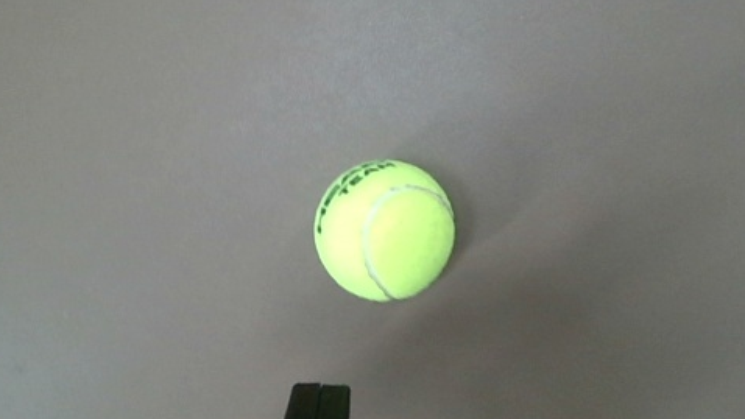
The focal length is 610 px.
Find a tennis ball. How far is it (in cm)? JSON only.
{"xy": [385, 229], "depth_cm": 26.3}
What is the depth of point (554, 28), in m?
0.298
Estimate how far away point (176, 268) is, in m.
0.332
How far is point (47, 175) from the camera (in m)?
0.336
